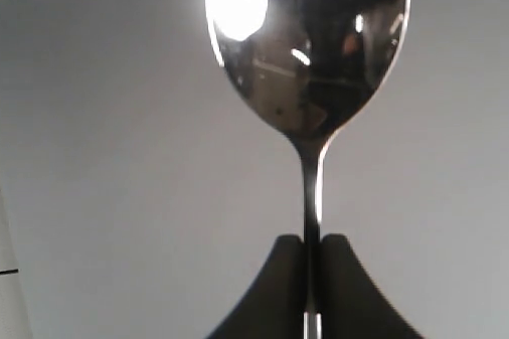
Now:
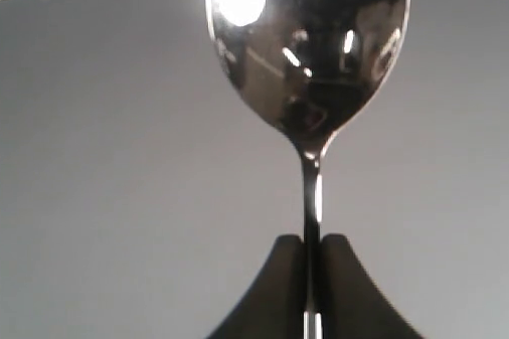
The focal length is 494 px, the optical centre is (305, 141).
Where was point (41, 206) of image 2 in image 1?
[115, 157]
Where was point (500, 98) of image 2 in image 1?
[490, 8]
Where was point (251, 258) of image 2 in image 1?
[285, 181]
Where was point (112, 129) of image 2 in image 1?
[160, 86]
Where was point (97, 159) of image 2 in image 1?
[151, 113]
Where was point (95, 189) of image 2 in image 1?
[153, 138]
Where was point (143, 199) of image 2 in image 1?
[192, 142]
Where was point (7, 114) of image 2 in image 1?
[78, 85]
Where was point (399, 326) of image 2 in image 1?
on the gripper
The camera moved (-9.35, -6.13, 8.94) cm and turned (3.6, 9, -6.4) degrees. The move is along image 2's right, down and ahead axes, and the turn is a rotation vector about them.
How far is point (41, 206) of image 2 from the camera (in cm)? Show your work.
Match in image 1: (115, 157)
Lens distortion: small
Without the rotation = (115, 157) rotated by (-3.6, -9, 6.4) degrees = (16, 163)
Disparity in y = 163 − 206 = -43 px
Pixels from centre = 163 − 141 = 22 px
Depth = (focal length × move down − pixels from centre × move ahead) / disparity = (494 × (-6.13) − 22 × 8.94) / (-43) = (-3028.22 − 196.68) / (-43) = -3224.9 / (-43) = 75.0 cm
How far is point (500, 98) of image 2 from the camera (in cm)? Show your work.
Match in image 1: (490, 8)
Lens distortion: small
Without the rotation = (490, 8) rotated by (-3.6, -9, 6.4) degrees = (415, 62)
Disparity in x = 415 − 500 = -85 px
Pixels from centre = 415 − 305 = 110 px
Depth = (focal length × move right − pixels from centre × move ahead) / disparity = (494 × (-9.35) − 110 × 8.94) / (-85) = (-4618.9 − 983.4) / (-85) = -5602.3 / (-85) = 65.9 cm
